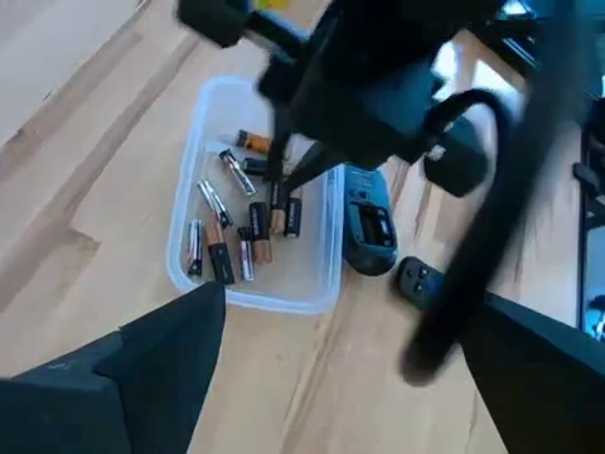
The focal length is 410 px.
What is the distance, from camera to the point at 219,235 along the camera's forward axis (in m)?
0.32

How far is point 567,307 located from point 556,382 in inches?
19.88

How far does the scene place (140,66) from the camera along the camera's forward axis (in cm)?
33.6

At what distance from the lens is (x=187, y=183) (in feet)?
1.05

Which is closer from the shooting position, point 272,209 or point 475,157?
point 475,157

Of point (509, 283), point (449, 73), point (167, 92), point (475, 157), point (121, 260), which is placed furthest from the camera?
point (449, 73)

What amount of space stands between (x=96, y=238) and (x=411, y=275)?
25.8 centimetres

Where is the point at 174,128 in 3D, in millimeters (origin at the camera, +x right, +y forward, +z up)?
(-103, 331, 80)

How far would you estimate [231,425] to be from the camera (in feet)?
0.89

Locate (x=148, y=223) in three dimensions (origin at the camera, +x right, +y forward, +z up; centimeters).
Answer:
(-11.2, 29.6, 0.2)

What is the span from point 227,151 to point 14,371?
0.683ft

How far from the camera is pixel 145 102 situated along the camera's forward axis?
1.075 ft

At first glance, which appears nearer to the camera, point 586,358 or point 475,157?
point 586,358

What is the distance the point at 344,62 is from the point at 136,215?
191 millimetres

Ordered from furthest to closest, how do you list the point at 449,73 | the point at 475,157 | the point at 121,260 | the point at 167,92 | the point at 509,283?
1. the point at 449,73
2. the point at 509,283
3. the point at 167,92
4. the point at 121,260
5. the point at 475,157

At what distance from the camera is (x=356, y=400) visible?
31.6cm

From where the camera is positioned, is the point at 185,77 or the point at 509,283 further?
the point at 509,283

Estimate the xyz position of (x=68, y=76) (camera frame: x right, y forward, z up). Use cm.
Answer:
(-17.6, 30.8, 11.4)

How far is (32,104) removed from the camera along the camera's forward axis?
29.0 centimetres

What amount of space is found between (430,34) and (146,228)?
0.22 meters

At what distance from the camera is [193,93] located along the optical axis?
0.35m

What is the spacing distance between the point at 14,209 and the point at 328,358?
0.795 ft

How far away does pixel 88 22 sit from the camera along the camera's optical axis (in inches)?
13.01
